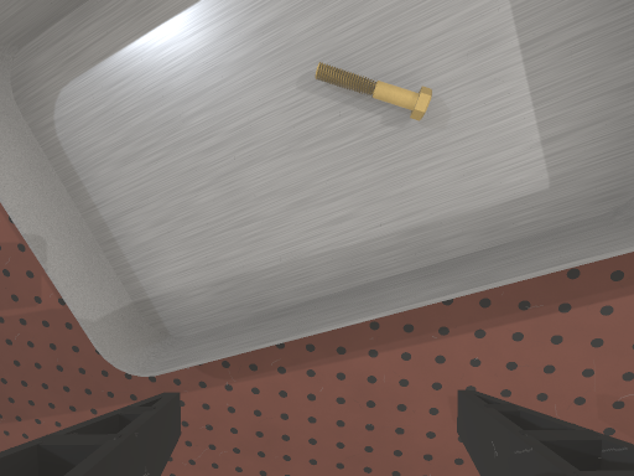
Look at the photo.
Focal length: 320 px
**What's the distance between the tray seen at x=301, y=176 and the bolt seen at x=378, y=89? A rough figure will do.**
The distance is about 6 cm.

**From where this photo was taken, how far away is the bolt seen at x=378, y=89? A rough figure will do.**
I'd say 15 cm.

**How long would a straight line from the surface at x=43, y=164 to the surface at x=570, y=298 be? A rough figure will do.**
Around 31 cm, point to point.

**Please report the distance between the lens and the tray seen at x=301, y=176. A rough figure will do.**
The camera is 18 cm from the tray seen at x=301, y=176.

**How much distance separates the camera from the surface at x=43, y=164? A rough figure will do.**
19 cm, roughly.

